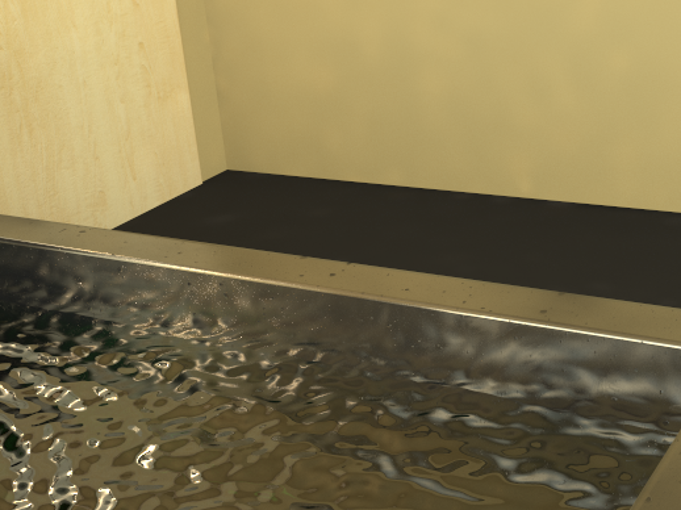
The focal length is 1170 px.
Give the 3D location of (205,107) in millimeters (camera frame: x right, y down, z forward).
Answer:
(-537, -589, 4627)

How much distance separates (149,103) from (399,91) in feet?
3.06

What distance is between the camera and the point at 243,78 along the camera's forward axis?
15.0 ft

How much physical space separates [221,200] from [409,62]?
889mm

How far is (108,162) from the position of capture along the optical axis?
4.18 m

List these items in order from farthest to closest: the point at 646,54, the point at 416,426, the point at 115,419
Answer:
1. the point at 646,54
2. the point at 115,419
3. the point at 416,426

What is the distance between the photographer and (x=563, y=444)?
137 cm

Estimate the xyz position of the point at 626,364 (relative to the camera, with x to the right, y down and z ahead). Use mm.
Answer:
(335, 129, 1374)

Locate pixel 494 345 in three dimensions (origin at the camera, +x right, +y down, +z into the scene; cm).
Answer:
(19, 11, 146)

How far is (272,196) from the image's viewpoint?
4405 mm

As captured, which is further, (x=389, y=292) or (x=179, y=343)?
(x=179, y=343)

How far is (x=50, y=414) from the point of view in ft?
5.13

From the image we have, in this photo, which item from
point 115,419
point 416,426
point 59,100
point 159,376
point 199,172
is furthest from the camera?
point 199,172

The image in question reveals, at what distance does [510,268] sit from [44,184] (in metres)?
1.59

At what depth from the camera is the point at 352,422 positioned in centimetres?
146

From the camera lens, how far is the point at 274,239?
3.96 meters

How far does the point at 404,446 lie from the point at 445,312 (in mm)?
186

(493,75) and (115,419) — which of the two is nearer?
(115,419)

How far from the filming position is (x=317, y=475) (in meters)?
1.36

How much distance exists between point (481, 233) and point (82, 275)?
217cm

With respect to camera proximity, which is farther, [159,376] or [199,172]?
[199,172]

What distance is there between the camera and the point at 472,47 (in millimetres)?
3998

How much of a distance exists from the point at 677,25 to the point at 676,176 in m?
0.49
